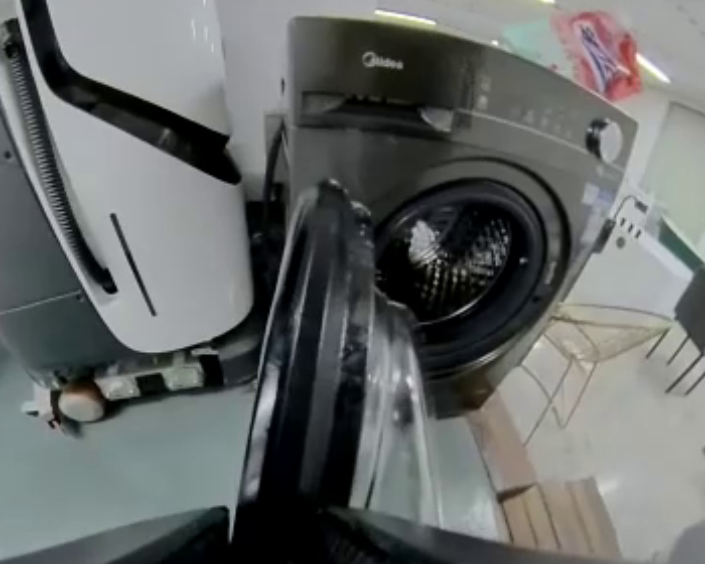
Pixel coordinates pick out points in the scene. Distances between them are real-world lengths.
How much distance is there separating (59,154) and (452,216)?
27.25 inches

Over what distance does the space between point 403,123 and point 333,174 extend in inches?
4.38

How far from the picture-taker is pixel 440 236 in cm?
64.0

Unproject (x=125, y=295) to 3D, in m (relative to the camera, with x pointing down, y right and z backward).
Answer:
(0.005, -0.452, -0.507)

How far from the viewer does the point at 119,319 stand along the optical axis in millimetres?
521

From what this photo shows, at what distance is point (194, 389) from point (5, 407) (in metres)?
0.754

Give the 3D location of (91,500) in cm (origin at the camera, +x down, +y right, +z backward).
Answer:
(55.1, -66.1, -45.4)

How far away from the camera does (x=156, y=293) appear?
54.1 cm

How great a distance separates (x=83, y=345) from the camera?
507mm

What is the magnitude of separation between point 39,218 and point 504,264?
91.5 cm

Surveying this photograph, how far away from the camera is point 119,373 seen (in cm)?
63.4

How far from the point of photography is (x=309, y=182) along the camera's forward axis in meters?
0.426

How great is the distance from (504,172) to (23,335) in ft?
3.256

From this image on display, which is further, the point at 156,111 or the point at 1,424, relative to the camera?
the point at 1,424

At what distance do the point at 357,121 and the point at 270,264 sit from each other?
1.749ft

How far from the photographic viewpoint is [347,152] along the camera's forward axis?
0.409m

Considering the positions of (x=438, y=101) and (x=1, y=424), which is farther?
(x=1, y=424)

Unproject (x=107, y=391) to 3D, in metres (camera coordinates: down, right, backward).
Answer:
(0.283, -0.679, -0.626)

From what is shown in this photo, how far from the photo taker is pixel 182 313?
23.44 inches

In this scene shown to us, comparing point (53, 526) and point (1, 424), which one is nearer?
point (53, 526)

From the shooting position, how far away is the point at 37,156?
325mm
